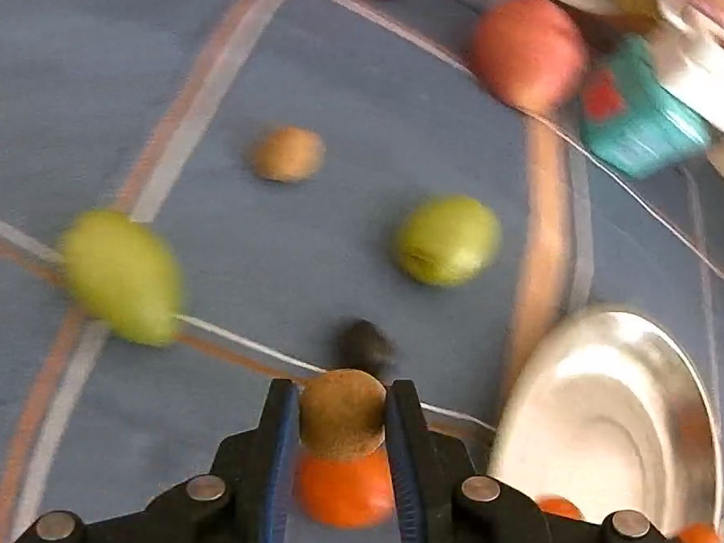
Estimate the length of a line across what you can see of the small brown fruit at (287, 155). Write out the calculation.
Actual size ≈ 2.4 cm
Opposite edges: (287, 126), (287, 181)
Apparent size = 181 - 126 = 55 px
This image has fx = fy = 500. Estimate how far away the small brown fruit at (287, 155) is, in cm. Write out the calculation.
Depth = focal length × actual size / apparent size = 500 × 2.4 / 55 = 21.8 cm
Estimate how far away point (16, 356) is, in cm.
15.4
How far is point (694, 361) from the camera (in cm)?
31.0
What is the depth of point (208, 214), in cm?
20.4
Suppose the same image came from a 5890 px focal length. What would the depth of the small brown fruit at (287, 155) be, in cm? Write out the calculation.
Depth = focal length × actual size / apparent size = 5890 × 2.4 / 55 = 257.0 cm
